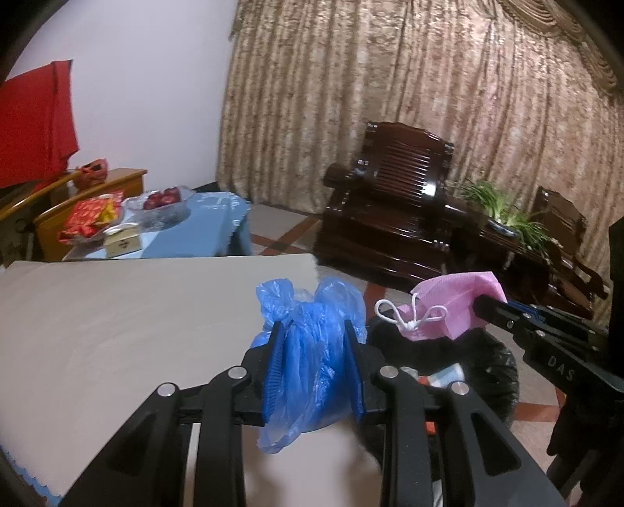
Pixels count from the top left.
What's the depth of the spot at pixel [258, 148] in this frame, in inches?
Around 83.7 in.

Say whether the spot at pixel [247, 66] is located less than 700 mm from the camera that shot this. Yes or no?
no

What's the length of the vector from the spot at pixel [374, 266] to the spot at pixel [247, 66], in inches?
Around 90.5 in.

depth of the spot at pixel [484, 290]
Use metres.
Estimated at 0.151 m.

